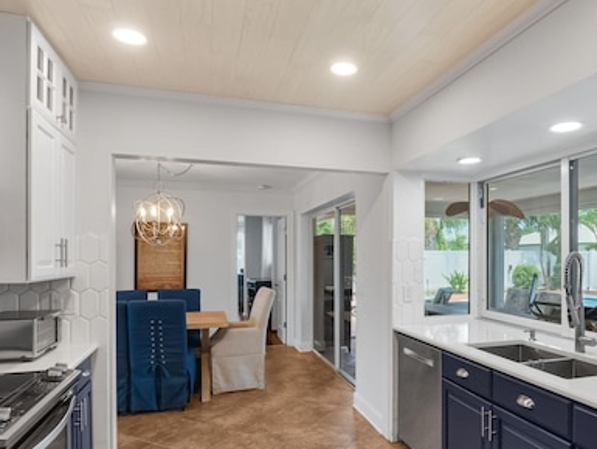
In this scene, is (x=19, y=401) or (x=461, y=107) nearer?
(x=19, y=401)

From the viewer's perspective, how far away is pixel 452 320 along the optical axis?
3429 millimetres

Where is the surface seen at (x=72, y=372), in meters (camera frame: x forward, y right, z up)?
(2.14, -1.00, -0.67)

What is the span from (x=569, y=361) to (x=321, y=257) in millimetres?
3991

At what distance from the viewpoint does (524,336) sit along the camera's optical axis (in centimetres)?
272

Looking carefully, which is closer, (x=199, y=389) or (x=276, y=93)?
(x=276, y=93)

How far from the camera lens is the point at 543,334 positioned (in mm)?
2751

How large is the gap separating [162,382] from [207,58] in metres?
2.86

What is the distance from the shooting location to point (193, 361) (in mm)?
4627

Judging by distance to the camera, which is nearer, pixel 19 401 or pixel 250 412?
pixel 19 401

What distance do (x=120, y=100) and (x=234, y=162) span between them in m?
0.77

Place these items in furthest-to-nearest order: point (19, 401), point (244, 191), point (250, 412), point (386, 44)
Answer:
point (244, 191), point (250, 412), point (386, 44), point (19, 401)

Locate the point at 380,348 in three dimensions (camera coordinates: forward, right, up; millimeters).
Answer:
(3505, 665, -993)

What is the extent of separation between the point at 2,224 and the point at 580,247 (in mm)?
3068

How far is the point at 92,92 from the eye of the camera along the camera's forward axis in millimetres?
3047

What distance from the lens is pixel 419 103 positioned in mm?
2986

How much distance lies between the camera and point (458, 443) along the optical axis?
236 cm

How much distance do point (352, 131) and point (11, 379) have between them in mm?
2493

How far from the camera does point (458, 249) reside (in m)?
3.56

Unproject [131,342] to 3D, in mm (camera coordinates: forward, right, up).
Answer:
(4055, -1408, -1027)

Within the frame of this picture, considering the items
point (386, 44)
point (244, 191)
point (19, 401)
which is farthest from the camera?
point (244, 191)

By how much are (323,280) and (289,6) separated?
169 inches

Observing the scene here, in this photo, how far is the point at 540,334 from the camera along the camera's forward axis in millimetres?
2753
